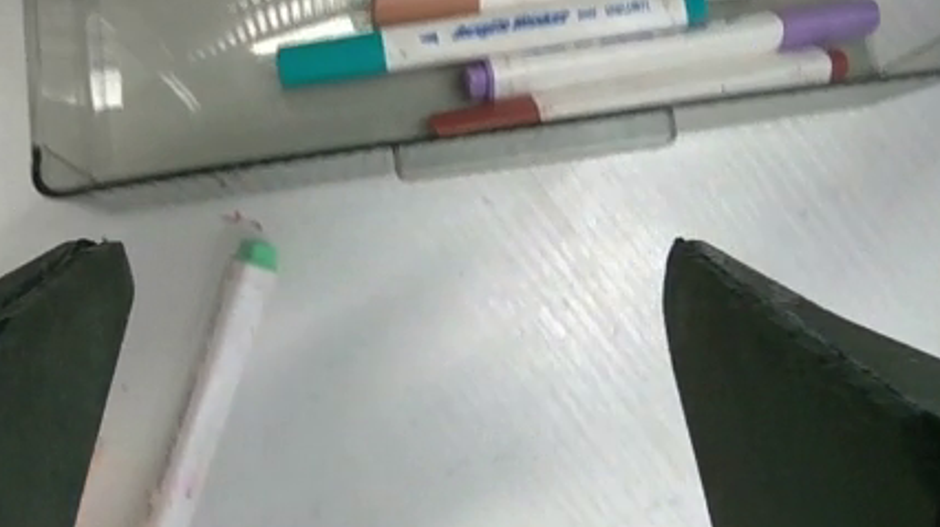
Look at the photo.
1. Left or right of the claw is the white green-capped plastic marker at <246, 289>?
left
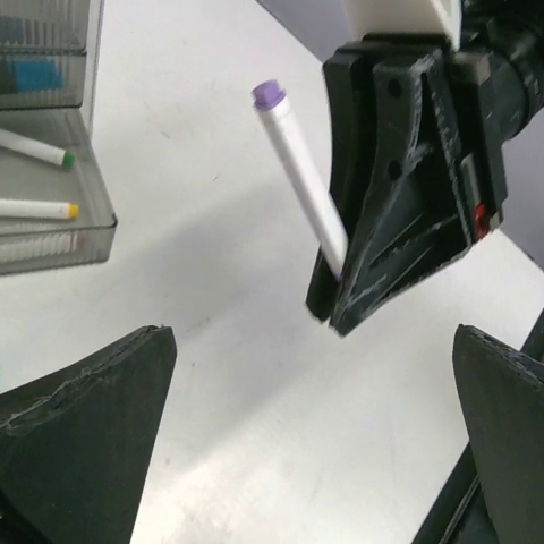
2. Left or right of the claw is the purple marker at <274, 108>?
left
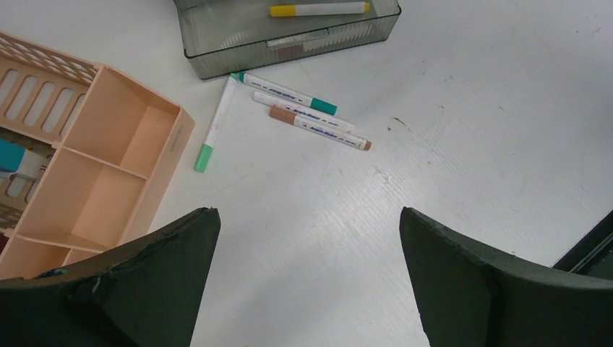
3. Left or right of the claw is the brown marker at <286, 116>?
left
